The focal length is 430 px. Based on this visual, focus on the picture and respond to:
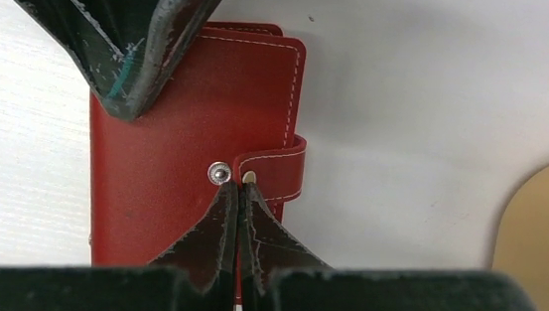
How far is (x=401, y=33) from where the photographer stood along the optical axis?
17.8 cm

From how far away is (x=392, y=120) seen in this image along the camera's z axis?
0.187 meters

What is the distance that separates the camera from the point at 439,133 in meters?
0.191

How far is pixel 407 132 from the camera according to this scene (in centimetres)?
18.9

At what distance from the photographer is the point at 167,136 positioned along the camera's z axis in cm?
15.1

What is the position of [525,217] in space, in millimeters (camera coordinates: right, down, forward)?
(105, 26, 188)

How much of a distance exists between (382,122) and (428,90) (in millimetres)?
23

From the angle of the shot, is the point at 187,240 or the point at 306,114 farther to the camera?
the point at 306,114

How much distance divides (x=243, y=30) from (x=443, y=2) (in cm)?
8.2

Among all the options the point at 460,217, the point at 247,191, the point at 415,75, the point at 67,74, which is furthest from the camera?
the point at 460,217

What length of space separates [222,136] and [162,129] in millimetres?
22

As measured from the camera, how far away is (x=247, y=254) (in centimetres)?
8.5

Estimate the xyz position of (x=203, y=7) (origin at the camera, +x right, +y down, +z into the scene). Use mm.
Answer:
(-16, -34, 96)

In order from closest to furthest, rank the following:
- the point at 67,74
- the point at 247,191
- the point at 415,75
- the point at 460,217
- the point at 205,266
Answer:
the point at 205,266 → the point at 247,191 → the point at 67,74 → the point at 415,75 → the point at 460,217

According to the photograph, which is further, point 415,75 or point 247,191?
point 415,75

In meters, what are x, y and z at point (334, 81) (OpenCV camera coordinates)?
(0.024, -0.030, 0.179)

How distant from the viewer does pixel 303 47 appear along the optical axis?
0.488 feet

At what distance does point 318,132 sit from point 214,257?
11.0cm

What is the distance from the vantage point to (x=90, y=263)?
0.182 m

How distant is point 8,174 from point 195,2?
0.437 feet

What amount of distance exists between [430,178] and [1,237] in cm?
18.8

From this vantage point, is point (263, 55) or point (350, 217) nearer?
point (263, 55)

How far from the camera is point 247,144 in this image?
0.510 feet
